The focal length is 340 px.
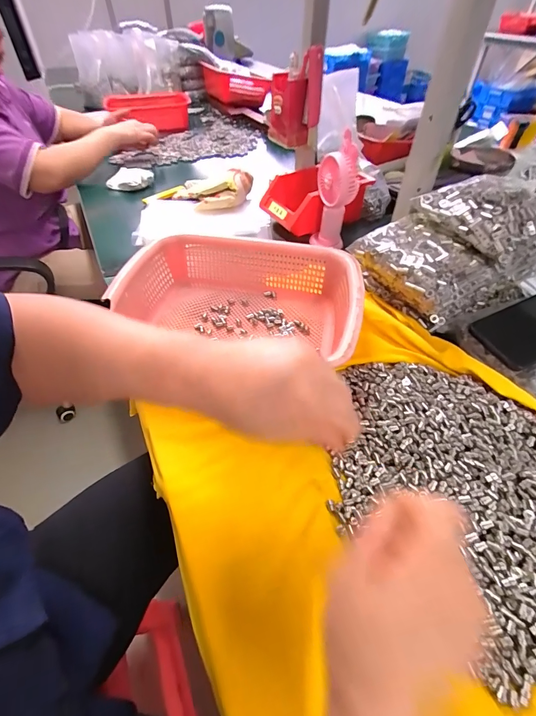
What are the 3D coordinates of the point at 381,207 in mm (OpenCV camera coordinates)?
(225, -300, 714)

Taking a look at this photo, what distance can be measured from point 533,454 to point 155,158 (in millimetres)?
1130

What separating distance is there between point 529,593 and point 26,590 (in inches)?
14.23

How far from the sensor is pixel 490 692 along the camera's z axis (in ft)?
0.757

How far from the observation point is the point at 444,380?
1.359 ft

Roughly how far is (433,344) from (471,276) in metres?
0.089

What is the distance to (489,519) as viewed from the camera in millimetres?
296

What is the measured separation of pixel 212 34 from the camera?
1693 mm

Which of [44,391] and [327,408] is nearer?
[327,408]

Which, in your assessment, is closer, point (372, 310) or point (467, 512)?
point (467, 512)

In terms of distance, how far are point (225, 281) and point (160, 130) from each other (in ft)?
3.322

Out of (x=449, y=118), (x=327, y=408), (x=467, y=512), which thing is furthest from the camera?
(x=449, y=118)

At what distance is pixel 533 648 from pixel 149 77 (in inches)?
70.67

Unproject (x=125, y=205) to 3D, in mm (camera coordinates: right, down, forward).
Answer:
(-355, -373, 847)

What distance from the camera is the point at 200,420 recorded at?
1.194 feet

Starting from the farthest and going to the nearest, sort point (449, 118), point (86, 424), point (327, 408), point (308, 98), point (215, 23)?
point (215, 23), point (86, 424), point (308, 98), point (449, 118), point (327, 408)

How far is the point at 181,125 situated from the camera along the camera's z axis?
1225 millimetres

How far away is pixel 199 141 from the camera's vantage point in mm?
1133

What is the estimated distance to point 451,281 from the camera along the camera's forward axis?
416 millimetres

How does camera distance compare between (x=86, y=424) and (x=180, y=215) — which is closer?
(x=180, y=215)

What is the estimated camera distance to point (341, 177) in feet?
1.800

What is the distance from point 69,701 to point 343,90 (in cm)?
105.4

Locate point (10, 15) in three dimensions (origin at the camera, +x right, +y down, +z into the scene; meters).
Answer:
(-1.317, -1.741, 1.775)
